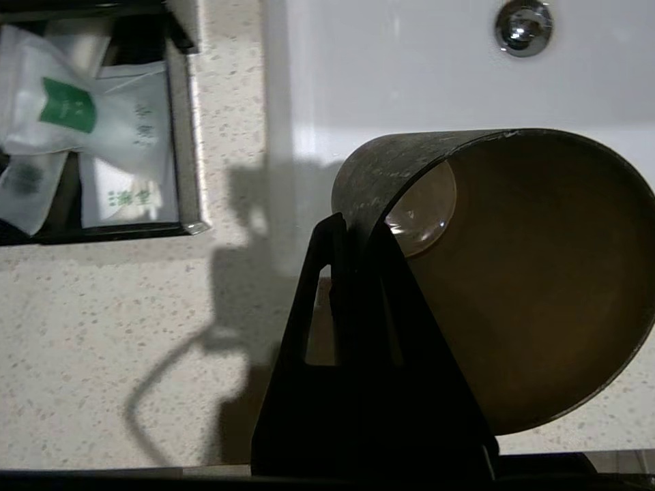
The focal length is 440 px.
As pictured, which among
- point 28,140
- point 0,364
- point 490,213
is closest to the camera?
point 490,213

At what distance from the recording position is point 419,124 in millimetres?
441

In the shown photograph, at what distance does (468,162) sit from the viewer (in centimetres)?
18.9

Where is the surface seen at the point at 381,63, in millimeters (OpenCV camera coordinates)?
(52, -177, 434)

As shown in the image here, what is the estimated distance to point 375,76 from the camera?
0.434m

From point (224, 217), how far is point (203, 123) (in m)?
0.063

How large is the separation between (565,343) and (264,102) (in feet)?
0.757

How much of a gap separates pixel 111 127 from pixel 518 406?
0.794 feet

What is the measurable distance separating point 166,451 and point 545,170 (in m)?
0.291

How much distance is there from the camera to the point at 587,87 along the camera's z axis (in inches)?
17.66

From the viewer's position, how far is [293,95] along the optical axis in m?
0.405

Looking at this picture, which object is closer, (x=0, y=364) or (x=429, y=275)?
(x=429, y=275)

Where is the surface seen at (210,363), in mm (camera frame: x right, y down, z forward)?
(-80, 80, 297)

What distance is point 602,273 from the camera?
13.6cm

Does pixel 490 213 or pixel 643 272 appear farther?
pixel 490 213

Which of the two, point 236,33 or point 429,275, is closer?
point 429,275

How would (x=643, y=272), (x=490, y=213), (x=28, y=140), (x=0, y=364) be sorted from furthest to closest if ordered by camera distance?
(x=0, y=364) > (x=28, y=140) > (x=490, y=213) > (x=643, y=272)

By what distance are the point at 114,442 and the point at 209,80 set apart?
254 millimetres

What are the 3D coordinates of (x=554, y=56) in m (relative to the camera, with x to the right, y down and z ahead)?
(0.226, -0.189, 0.449)

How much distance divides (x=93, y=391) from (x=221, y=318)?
0.334 feet

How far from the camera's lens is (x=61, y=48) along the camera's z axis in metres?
0.239

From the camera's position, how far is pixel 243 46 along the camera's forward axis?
29.1 centimetres

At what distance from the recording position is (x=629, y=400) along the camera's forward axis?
31.1 cm
